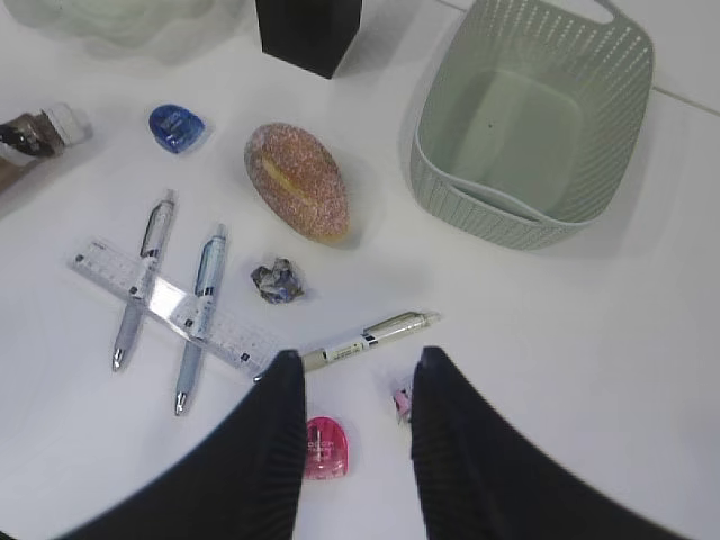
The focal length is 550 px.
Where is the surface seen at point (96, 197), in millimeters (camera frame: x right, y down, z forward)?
(-219, -42, 457)

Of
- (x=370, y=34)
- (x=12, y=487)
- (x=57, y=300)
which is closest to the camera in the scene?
(x=12, y=487)

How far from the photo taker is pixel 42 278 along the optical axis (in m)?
0.43

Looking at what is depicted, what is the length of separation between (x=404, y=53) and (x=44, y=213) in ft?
1.14

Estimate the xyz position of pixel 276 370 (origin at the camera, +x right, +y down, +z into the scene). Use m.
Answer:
(-0.016, 0.022, 0.102)

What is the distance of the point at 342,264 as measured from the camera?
1.475 feet

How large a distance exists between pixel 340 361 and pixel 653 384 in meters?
0.24

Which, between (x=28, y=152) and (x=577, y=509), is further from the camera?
(x=28, y=152)

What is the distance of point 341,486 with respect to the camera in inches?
15.33

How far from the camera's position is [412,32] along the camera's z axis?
54.5 centimetres

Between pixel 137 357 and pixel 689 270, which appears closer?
pixel 137 357

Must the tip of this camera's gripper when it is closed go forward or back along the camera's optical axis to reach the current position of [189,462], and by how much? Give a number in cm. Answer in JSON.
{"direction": "back", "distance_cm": 4.7}

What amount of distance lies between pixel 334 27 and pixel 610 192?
0.26 m

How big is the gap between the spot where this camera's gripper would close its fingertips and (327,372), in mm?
305

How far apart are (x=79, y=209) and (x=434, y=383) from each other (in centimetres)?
43.1

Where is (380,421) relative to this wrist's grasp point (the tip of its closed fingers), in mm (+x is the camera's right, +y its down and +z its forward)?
(15, 101, 286)

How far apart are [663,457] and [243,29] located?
51.0cm

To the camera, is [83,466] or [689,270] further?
[689,270]

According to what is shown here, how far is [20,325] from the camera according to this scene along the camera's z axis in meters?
0.41

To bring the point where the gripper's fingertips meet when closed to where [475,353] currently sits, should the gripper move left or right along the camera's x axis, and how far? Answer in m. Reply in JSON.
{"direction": "right", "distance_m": 0.089}

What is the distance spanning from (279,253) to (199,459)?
378mm

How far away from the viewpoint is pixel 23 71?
499 millimetres

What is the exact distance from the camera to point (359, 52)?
1.744 ft

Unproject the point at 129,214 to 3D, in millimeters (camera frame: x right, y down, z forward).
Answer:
(-190, -28, 453)

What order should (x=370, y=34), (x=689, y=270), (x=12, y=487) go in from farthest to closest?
(x=370, y=34)
(x=689, y=270)
(x=12, y=487)

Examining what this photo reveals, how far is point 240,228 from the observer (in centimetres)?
45.5

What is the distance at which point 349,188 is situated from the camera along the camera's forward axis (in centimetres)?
47.6
